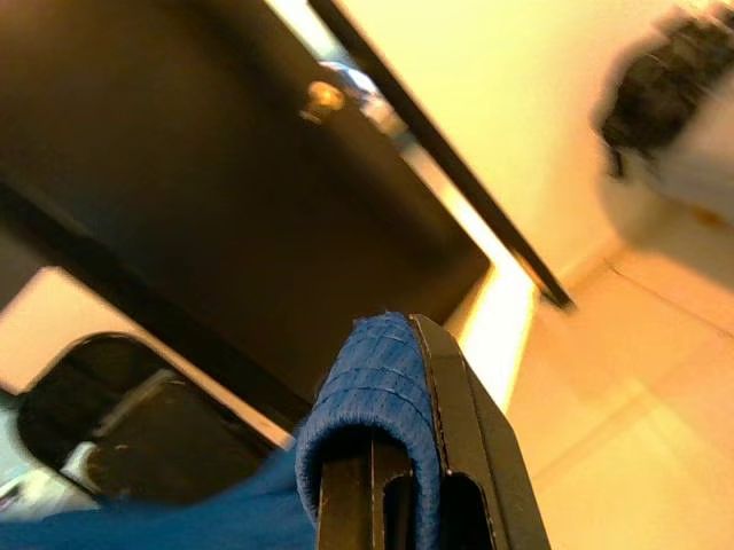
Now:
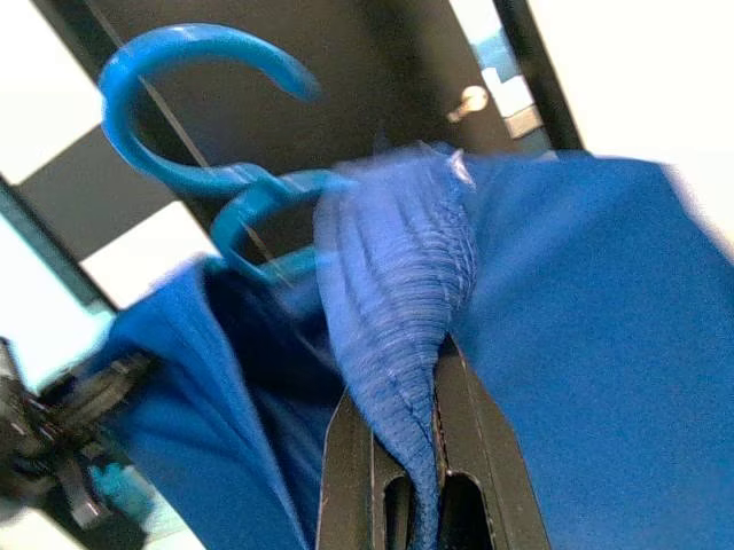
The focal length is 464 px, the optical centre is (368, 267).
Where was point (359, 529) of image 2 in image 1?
on the gripper
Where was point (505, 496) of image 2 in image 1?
on the gripper
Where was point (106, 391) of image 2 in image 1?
out of view
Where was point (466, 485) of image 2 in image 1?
on the gripper
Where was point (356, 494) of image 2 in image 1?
on the gripper
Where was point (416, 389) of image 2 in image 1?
moved
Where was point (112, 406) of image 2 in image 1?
out of view
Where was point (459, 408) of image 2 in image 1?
on the gripper
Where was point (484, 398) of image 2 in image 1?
on the gripper
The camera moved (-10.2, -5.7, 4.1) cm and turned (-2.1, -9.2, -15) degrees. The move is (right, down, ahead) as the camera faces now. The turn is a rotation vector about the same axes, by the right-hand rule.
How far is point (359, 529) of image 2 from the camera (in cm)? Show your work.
Match in image 1: it moves with the camera, so can't triangulate
Estimated depth ≈ 6.2 cm
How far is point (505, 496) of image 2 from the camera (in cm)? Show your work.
Match in image 1: it moves with the camera, so can't triangulate
Estimated depth ≈ 6.3 cm
